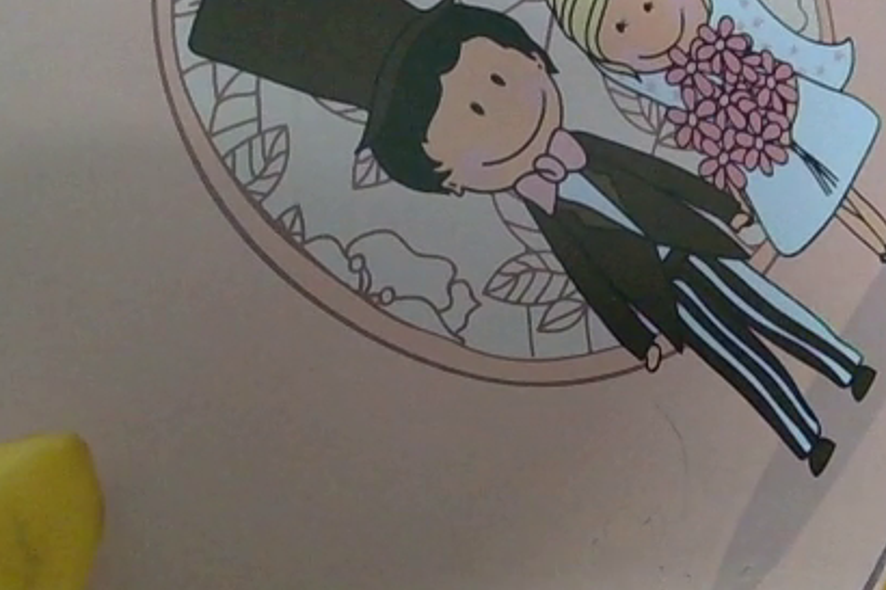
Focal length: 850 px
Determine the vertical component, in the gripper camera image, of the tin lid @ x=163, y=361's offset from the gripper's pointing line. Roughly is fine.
Up by 1 millimeter.

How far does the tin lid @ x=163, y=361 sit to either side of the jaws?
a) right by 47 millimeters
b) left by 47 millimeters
b) left by 47 millimeters

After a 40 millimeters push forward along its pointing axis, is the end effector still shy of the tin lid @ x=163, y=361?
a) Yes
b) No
b) No

